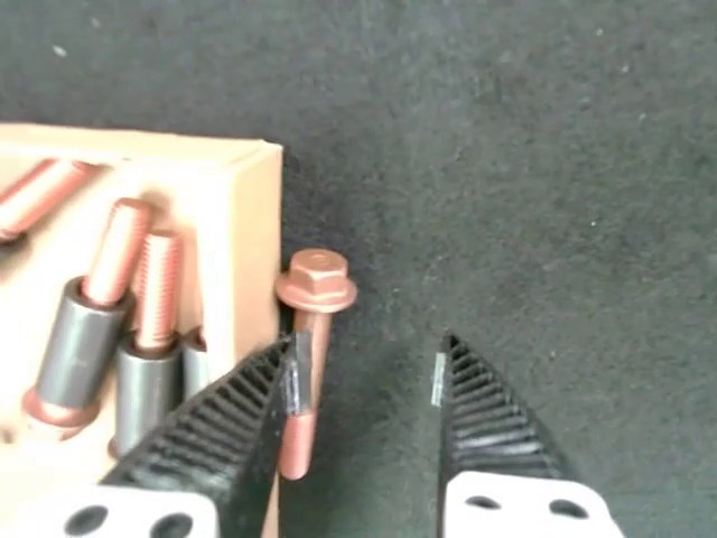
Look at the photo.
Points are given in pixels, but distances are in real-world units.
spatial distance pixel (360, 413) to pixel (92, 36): 127 millimeters
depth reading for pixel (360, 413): 159 millimeters
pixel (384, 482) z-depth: 169 millimeters
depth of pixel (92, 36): 126 millimeters
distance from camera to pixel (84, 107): 133 millimeters
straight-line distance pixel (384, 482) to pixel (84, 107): 143 millimeters
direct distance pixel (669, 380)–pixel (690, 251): 38 millimeters
